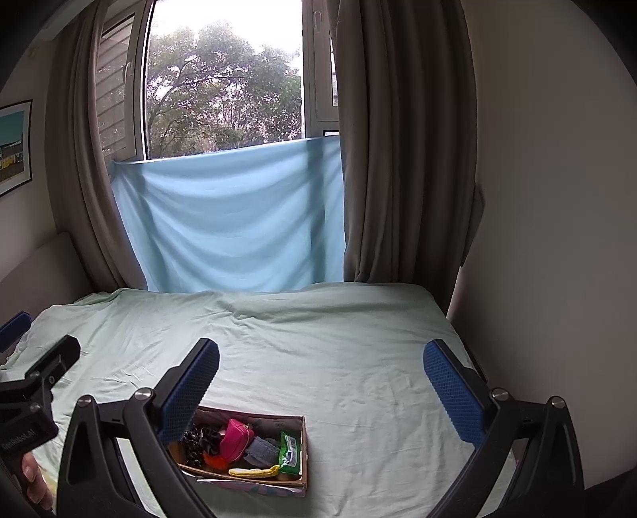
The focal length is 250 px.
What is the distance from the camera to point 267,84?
82.6 cm

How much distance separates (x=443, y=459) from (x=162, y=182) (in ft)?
4.912

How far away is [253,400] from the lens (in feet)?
1.967

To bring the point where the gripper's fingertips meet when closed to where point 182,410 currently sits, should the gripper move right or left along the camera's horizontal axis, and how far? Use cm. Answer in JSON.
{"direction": "left", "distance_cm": 5.5}

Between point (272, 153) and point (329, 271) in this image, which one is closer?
point (272, 153)

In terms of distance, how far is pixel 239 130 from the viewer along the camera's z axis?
920 millimetres

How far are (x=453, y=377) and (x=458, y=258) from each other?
3.346ft

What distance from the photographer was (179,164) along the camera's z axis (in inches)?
36.75

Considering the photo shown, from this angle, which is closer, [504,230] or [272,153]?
[504,230]

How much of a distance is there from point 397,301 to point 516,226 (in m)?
0.529

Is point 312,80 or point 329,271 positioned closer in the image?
point 312,80

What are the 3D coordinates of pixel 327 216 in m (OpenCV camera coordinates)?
(0.036, -0.261, 1.111)

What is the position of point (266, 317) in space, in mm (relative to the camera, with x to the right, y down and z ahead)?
(-193, 162, 878)

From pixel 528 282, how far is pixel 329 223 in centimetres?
87.3

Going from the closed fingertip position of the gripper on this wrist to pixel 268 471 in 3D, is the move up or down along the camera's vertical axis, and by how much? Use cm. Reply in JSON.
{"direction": "down", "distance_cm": 36.2}

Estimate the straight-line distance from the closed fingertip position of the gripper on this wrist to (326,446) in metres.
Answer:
0.520

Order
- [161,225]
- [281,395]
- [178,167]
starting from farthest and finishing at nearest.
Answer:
[161,225], [178,167], [281,395]

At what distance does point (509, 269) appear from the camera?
65.6cm

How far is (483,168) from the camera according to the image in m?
0.735

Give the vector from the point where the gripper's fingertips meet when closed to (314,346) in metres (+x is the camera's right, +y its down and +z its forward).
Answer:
(-0.018, 0.201, 0.640)

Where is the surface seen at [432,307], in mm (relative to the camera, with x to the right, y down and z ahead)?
(432, 132, 869)

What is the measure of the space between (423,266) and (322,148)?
69.6cm

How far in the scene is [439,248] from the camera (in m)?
1.003

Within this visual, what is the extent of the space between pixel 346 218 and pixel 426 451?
0.818 meters

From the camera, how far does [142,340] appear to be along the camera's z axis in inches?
30.00

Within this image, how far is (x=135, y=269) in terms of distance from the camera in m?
1.096

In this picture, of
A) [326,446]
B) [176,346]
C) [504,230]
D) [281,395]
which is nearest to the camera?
[326,446]
